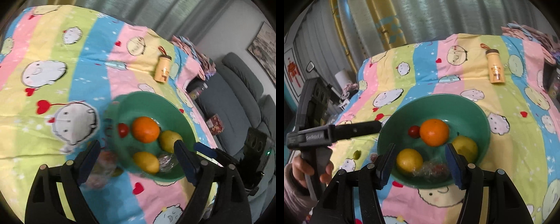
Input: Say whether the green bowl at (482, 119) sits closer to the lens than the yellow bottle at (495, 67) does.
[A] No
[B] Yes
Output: B
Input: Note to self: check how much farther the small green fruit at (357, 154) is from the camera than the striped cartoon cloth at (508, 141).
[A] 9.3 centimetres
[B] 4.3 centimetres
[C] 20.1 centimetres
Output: A
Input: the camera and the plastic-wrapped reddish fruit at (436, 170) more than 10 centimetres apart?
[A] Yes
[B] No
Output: A
